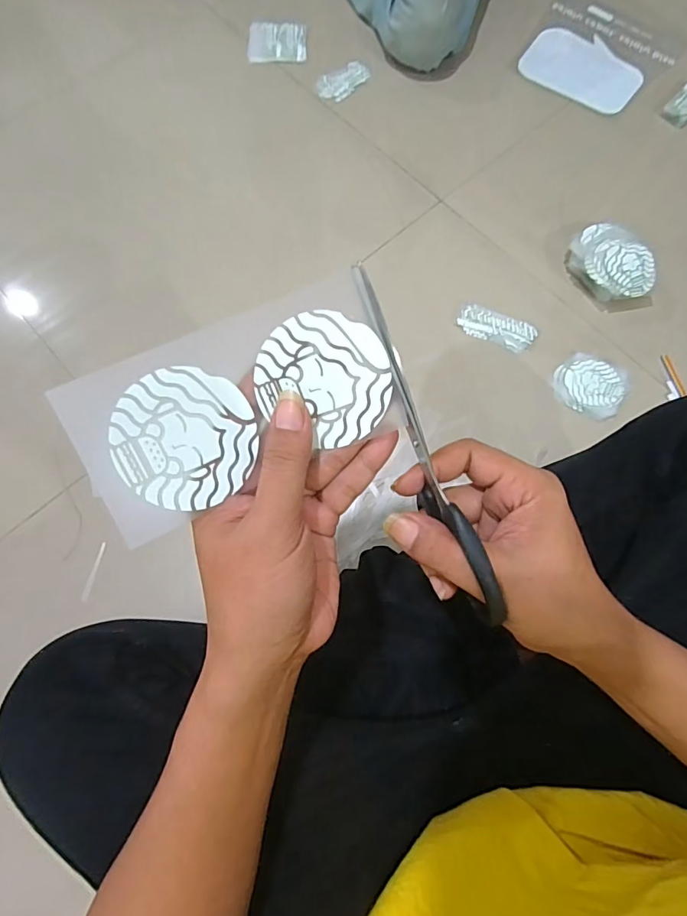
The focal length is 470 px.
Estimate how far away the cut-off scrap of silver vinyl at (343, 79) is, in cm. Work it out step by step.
Edge pixels: (317, 94), (369, 70)
Actual size ≈ 9.9 cm
Apparent size = √((369 − 317)² + (94 − 70)²) = 57 px
Distance = focal length × actual size ÷ apparent size = 470 × 9.9 ÷ 57 = 81.6 cm
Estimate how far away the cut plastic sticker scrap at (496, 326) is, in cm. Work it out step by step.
Edge pixels: (458, 315), (533, 343)
Actual size ≈ 11.6 cm
Apparent size = √((533 − 458)² + (343 − 315)²) = 80 px
Distance = focal length × actual size ÷ apparent size = 470 × 11.6 ÷ 80 = 68.2 cm
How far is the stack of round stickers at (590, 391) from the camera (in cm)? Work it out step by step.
Edge pixels: (554, 372), (623, 401)
Actual size ≈ 10.4 cm
Apparent size = √((623 − 554)² + (401 − 372)²) = 75 px
Distance = focal length × actual size ÷ apparent size = 470 × 10.4 ÷ 75 = 65.2 cm
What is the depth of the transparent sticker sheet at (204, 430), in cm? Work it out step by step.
Edge pixels: (88, 476), (378, 338)
Actual size ≈ 15.6 cm
Apparent size = √((378 − 88)² + (476 − 338)²) = 321 px
Distance = focal length × actual size ÷ apparent size = 470 × 15.6 ÷ 321 = 22.8 cm
